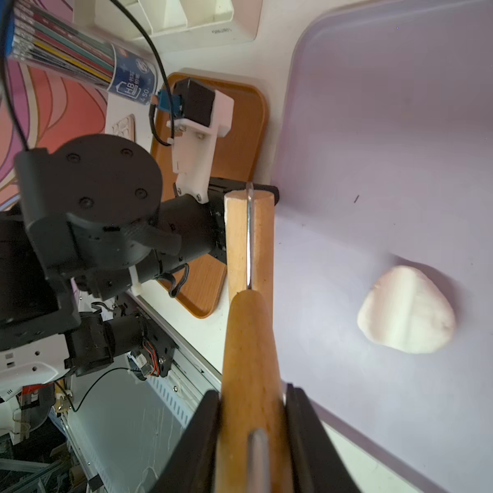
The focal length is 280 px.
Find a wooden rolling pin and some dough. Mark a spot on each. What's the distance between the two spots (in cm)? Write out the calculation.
Wooden rolling pin: at (251, 391), depth ≈ 7.8 cm
Dough: at (405, 317), depth ≈ 25.2 cm
Difference in the image plane ≈ 13.9 cm
Depth difference = 25.2 - 7.8 = 17.4 cm
Distance = √(difference in the image plane² + depth difference²) = √(13.9² + 17.4²) = 22.3 cm
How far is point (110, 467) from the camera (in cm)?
62.1
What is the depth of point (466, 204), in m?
0.223
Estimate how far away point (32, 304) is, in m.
0.178
